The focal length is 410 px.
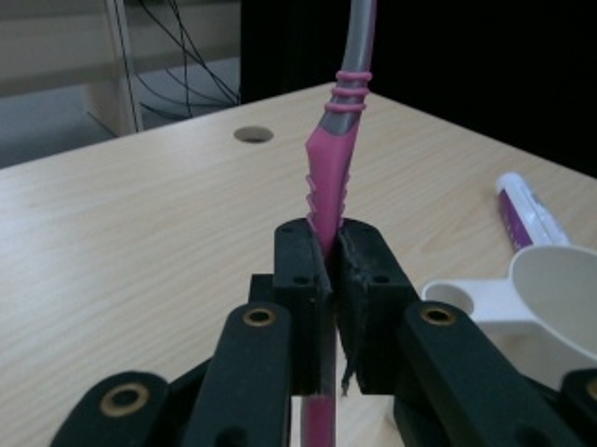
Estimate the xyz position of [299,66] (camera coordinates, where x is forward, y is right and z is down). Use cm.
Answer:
(142.6, 0.2, -55.6)

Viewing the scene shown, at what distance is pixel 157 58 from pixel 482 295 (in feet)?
5.795

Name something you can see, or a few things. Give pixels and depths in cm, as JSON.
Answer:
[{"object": "ribbed pink grip", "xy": [327, 187], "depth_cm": 9.2}]

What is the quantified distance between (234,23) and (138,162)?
5.209ft

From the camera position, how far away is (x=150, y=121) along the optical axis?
2.011m

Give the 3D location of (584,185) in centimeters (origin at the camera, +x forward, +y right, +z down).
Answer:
(47.3, 33.3, -4.4)

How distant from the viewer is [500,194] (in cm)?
40.8

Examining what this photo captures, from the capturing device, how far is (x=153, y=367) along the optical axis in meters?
0.239

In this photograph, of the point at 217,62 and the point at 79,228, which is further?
the point at 217,62

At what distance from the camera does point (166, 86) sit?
6.935 ft

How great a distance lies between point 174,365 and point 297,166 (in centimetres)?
26.7

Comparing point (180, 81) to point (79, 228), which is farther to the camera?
point (180, 81)

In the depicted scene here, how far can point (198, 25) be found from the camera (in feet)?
5.525

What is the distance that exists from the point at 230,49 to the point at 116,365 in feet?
6.033

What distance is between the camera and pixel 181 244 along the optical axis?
0.330m

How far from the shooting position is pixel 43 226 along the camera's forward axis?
1.097 ft

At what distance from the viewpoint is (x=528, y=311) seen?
15.9cm
